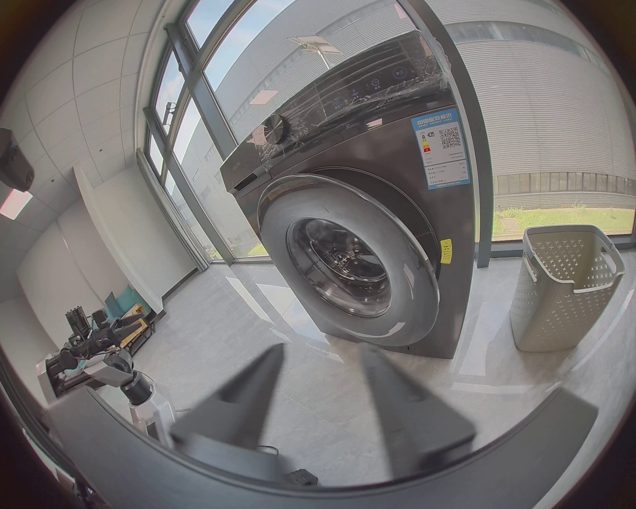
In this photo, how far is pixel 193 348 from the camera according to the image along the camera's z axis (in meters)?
1.106

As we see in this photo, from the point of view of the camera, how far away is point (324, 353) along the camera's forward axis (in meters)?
0.716

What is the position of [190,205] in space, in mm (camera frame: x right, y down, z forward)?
(-1829, -700, 2056)

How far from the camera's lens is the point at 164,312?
2048 millimetres

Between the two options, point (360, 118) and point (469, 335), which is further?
point (469, 335)

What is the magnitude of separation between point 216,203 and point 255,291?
1.237 metres

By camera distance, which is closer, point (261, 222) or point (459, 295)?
point (459, 295)

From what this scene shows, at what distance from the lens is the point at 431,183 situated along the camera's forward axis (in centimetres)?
22.3

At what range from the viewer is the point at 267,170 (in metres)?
0.359

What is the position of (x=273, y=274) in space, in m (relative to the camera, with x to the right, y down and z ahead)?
(-0.446, 0.194, 1.627)

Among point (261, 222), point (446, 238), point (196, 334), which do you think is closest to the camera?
point (446, 238)

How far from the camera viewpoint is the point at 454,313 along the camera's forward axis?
336 mm

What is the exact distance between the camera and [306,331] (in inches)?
34.35

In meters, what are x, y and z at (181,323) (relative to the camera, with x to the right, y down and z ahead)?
(-1.567, 0.789, 1.554)

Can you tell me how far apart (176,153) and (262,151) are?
258.1 centimetres

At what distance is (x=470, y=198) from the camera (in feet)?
0.663

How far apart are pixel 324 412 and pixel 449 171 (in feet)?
2.542

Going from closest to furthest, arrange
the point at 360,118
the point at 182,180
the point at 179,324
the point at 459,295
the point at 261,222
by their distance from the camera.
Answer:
the point at 360,118
the point at 459,295
the point at 261,222
the point at 179,324
the point at 182,180

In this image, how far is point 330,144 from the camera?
262 mm

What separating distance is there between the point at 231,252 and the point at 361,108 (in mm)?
2723

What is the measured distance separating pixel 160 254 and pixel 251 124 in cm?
307.7

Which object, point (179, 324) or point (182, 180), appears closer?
point (179, 324)

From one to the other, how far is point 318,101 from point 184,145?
2340 mm
